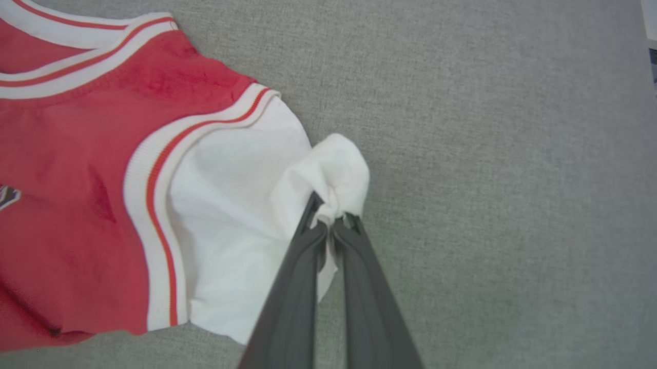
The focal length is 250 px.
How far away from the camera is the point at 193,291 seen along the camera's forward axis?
0.12m

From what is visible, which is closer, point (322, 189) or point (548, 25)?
point (322, 189)

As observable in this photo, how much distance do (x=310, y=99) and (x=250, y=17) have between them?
6.5 centimetres

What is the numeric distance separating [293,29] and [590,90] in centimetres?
19.9

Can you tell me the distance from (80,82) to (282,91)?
4.35 inches

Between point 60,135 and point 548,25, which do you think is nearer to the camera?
point 60,135

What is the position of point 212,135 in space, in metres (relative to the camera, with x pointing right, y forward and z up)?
(-0.055, 0.120, 0.022)

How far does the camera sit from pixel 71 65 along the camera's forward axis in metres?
0.13

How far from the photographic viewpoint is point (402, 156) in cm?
14.3

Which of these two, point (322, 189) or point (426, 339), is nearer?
point (322, 189)

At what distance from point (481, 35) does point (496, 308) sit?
167mm

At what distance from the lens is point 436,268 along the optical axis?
0.14 meters

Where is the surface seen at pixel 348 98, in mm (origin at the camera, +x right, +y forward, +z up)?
(12, 146, 49)

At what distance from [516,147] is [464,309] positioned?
99mm

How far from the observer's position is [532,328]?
0.448 ft

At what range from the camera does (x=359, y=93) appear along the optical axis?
0.15 meters

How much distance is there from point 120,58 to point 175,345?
16.1 centimetres

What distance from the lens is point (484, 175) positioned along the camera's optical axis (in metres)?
0.14

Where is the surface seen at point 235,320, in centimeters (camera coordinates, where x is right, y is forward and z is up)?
(-4.5, 12.2, -6.9)

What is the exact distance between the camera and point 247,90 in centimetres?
13.7

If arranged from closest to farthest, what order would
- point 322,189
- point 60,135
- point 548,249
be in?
1. point 322,189
2. point 60,135
3. point 548,249

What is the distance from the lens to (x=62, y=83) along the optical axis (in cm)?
13.0

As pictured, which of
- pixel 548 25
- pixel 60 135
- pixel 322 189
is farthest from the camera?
pixel 548 25
